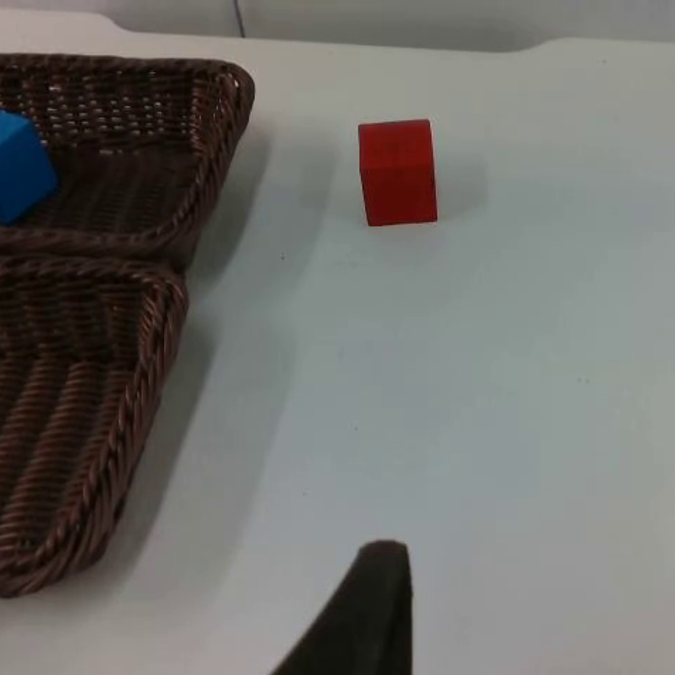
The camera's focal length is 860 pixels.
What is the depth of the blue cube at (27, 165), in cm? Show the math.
True size ≈ 5.9 cm
Opposite edges: (27, 119), (27, 210)
Apparent size = 210 - 119 = 91 px
Depth = focal length * true size / apparent size = 860 * 5.9 / 91 = 55.8 cm
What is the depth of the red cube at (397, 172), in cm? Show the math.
True size ≈ 6.6 cm
Opposite edges: (393, 122), (401, 222)
Apparent size = sqrt((401 - 393)^2 + (222 - 122)^2) = 100 px
Depth = focal length * true size / apparent size = 860 * 6.6 / 100 = 56.8 cm
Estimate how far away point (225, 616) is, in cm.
40.8
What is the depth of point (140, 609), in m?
0.412
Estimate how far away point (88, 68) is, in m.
0.602
